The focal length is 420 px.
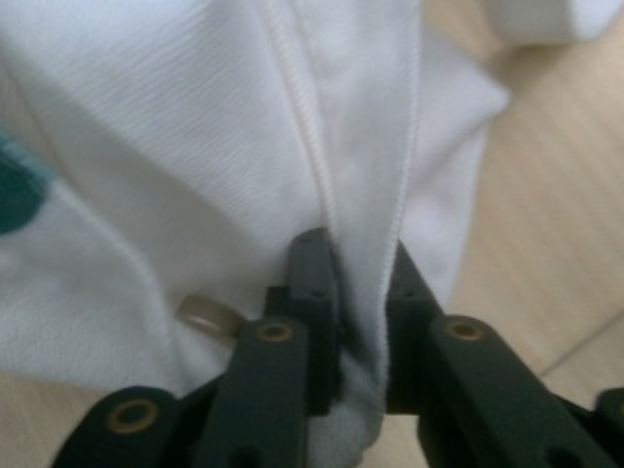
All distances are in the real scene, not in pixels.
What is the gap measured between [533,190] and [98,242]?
135 mm

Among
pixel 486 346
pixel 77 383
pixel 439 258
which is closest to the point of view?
pixel 486 346

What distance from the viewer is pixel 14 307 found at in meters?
0.097

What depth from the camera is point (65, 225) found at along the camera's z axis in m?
0.103

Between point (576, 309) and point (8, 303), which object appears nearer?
point (8, 303)

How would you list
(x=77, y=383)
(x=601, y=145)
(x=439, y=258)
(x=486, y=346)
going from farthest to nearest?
(x=601, y=145) > (x=439, y=258) > (x=77, y=383) > (x=486, y=346)

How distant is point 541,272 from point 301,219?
0.084 meters

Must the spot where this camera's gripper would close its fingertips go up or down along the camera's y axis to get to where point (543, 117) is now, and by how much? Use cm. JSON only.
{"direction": "up", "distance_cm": 5.0}

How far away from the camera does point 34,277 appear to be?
0.099m

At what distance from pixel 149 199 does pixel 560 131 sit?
139mm

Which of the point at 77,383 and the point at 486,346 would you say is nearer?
the point at 486,346

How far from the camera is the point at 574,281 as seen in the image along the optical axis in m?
0.138

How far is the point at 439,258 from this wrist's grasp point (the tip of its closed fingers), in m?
0.034

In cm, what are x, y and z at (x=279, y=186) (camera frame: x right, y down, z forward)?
(-0.8, -1.2, 10.8)

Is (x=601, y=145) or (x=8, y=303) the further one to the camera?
(x=601, y=145)

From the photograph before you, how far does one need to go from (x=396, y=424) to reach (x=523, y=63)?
132 millimetres

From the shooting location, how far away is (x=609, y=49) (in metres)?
0.160

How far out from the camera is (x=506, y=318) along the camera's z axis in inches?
5.25

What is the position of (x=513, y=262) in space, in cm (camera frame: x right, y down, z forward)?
(6.5, 0.9, 13.8)

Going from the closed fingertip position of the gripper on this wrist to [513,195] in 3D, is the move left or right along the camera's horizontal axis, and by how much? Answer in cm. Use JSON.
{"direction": "right", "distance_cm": 6.1}

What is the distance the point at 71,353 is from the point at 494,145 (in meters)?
0.142

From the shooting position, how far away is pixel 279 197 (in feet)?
0.354

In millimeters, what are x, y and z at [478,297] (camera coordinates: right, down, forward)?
(52, 20, 134)

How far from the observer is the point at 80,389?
0.097 metres

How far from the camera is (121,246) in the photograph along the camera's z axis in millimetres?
104

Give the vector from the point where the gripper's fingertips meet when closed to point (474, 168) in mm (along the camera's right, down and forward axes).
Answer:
(48, -30, 29)

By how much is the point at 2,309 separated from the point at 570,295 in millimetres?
161
